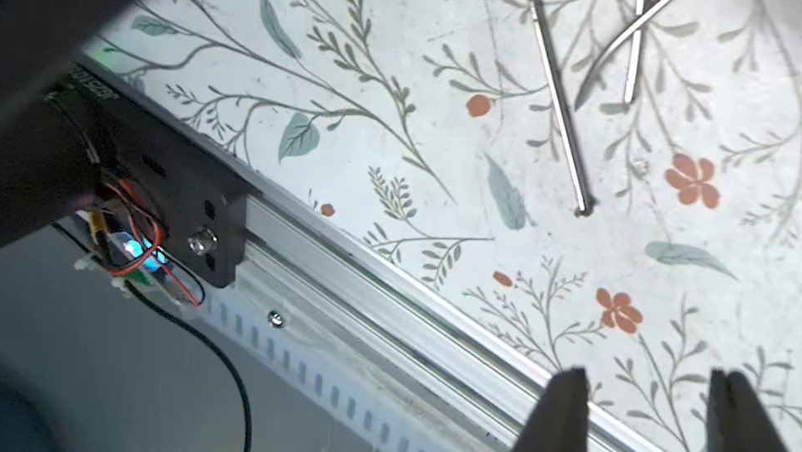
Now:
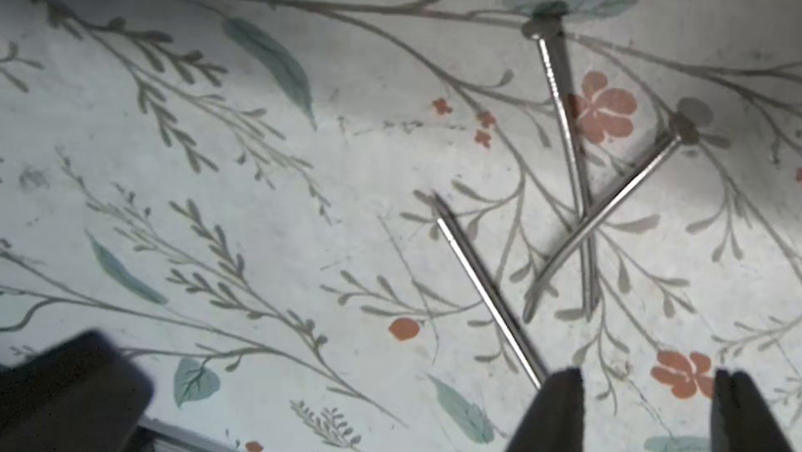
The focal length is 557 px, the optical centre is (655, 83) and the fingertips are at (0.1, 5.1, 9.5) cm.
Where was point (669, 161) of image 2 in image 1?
out of view
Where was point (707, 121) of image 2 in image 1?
out of view
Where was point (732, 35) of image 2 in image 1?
out of view
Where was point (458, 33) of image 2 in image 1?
out of view
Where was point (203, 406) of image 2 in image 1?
[299, 163]
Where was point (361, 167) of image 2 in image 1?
out of view
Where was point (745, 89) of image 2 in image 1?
out of view
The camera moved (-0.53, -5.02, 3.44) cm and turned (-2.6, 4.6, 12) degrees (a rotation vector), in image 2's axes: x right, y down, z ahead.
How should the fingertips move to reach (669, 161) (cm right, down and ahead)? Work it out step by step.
Same point in image 1: out of view, so can't triangulate
Depth ≈ 11.3 cm
Right of the camera = (x - centre x) · depth / focal length = (669 - 655) · 11.3 / 557 = 0.3 cm
Down from the camera = (y - centre y) · depth / focal length = (161 - 83) · 11.3 / 557 = 1.6 cm
From the fingertips = (right, down, depth) - fingertips = (0.3, 1.6, 11.3) - (0.1, 5.1, 9.5) = (0.2, -3.5, 1.8) cm
Would the fingertips close on that exact spot? no
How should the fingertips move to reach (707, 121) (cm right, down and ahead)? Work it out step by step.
Same point in image 1: out of view, so can't triangulate
Depth ≈ 10.8 cm
Right of the camera = (x - centre x) · depth / focal length = (707 - 655) · 10.8 / 557 = 1.0 cm
Down from the camera = (y - centre y) · depth / focal length = (121 - 83) · 10.8 / 557 = 0.7 cm
From the fingertips = (right, down, depth) - fingertips = (1.0, 0.7, 10.8) - (0.1, 5.1, 9.5) = (0.9, -4.4, 1.3) cm
Would the fingertips close on that exact spot? no
